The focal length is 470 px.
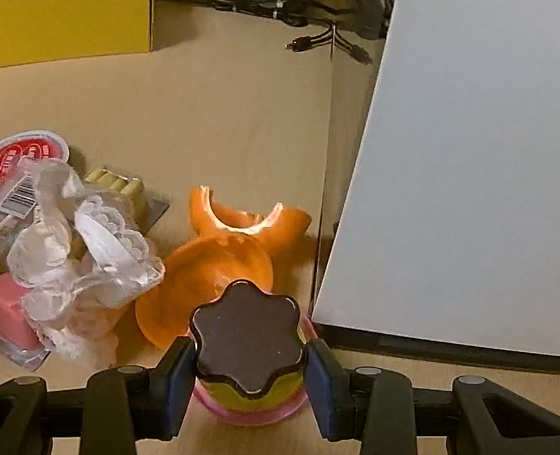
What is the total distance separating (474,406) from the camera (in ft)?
0.26

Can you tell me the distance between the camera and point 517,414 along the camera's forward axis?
0.08 m

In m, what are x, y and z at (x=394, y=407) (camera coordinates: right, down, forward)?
(0.022, 0.033, 0.081)

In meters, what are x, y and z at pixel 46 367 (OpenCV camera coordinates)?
(-0.098, 0.058, 0.174)

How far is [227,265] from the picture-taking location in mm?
206

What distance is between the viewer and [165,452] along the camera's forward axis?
164 millimetres

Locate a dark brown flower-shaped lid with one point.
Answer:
(248,336)

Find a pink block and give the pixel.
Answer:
(11, 311)

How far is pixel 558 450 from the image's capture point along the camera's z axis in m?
0.06

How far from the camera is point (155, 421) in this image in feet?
0.30

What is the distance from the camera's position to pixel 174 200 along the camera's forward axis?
26.2 cm

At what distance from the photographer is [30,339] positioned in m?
0.17
